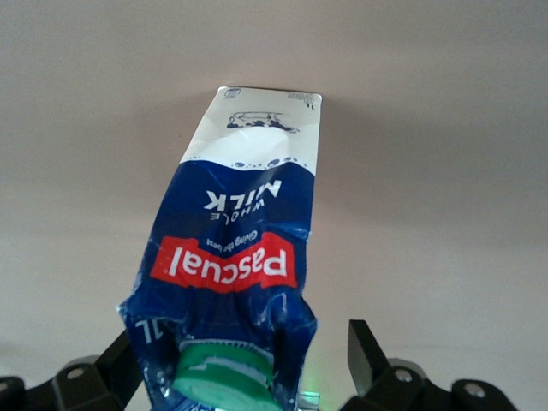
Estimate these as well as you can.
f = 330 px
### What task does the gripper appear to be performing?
The gripper appears to be approaching or positioning itself to grasp a carton.

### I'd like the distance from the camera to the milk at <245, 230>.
123 mm.

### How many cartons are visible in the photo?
There is one carton visible.

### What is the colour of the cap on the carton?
Green.

